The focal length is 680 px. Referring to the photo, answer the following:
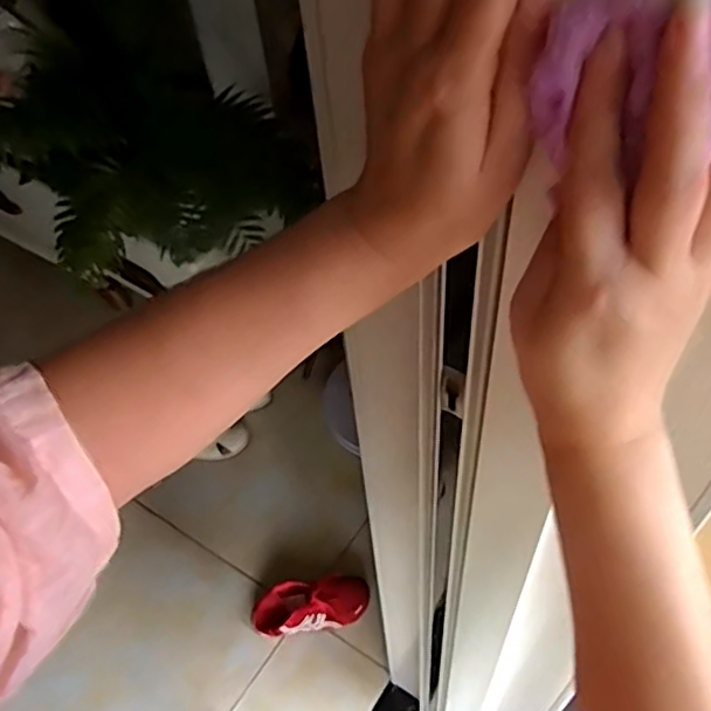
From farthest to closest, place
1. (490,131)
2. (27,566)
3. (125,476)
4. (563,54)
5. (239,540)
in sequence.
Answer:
(239,540)
(125,476)
(27,566)
(490,131)
(563,54)

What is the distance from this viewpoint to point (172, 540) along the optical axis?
4.705ft

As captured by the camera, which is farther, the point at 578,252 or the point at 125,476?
the point at 125,476

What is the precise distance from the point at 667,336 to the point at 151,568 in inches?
52.66

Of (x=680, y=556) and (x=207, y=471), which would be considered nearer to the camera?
(x=680, y=556)

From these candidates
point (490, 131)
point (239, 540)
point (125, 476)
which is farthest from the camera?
point (239, 540)

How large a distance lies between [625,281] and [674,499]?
0.363ft

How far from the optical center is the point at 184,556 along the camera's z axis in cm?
142.2

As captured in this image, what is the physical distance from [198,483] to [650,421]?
1330mm

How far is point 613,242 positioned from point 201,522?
4.399 ft

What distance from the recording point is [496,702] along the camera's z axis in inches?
47.65

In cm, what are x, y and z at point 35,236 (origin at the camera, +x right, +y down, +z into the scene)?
(-86.1, -31.7, 189.7)

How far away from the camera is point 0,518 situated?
0.891 feet

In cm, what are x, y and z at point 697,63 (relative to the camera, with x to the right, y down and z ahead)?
(10.1, -8.6, 20.2)

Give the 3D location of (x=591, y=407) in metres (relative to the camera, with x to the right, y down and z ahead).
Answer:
(0.099, 0.022, 0.281)

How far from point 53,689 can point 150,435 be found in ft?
3.95

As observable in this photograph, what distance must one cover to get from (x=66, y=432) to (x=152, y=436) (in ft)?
0.12

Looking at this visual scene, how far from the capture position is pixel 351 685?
1277 mm

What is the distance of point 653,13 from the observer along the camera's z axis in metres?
0.21

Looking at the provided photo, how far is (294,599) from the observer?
1345mm

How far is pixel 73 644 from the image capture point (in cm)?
130.9

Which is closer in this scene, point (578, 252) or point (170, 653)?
point (578, 252)

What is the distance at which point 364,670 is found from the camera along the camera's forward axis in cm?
128.7
